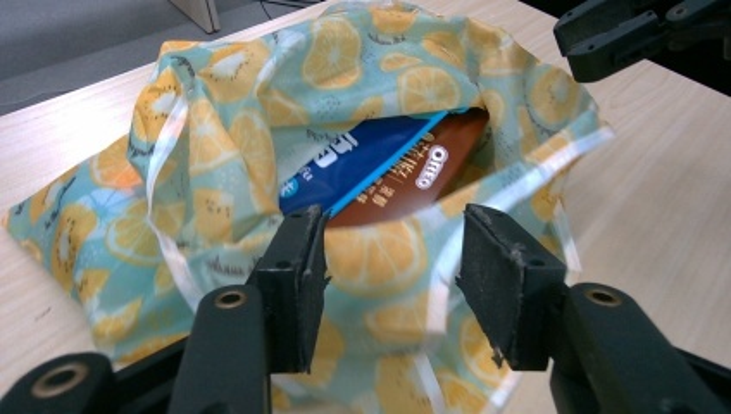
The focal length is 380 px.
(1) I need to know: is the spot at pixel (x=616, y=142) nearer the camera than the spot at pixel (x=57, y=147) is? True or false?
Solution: False
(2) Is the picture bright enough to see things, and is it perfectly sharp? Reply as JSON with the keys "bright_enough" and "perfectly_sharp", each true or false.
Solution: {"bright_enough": true, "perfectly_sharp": false}
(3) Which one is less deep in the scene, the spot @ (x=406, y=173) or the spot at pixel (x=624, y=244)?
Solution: The spot @ (x=406, y=173)
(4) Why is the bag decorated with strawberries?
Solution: It isn't decorated with strawberries; the pattern shows orange citrus slices.
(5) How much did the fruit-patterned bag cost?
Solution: Can't tell from the photo.
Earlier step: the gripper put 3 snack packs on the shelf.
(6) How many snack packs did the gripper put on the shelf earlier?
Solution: 3 snack packs
